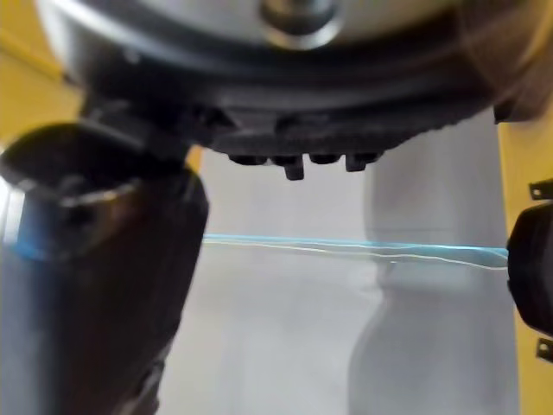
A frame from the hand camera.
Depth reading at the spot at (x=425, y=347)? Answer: ~213mm
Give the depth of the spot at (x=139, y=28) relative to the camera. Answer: ~41mm
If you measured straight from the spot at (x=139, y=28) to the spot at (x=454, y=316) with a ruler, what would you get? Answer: ~252mm
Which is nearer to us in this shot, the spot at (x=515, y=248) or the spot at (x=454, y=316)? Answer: The spot at (x=515, y=248)
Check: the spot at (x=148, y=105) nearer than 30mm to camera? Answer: No
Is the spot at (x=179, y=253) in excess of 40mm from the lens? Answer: Yes
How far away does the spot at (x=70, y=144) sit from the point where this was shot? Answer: ~46mm
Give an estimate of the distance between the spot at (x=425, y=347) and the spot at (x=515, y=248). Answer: ~174mm
